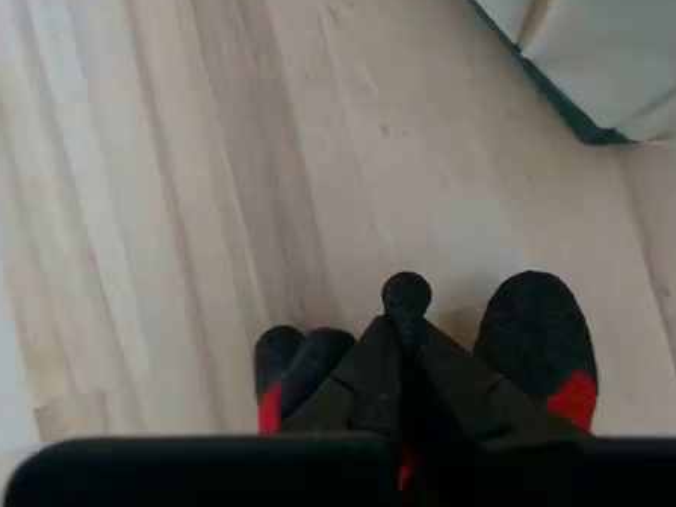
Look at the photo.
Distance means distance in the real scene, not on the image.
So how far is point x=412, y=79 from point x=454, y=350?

5.1 in.

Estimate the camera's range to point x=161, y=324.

7.2 in.

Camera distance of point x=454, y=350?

3.3 in.

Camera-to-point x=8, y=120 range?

7.5 in.

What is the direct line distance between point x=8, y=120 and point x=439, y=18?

6.6 in.

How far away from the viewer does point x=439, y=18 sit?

7.3 in.

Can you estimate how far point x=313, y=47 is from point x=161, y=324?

4.7 in.

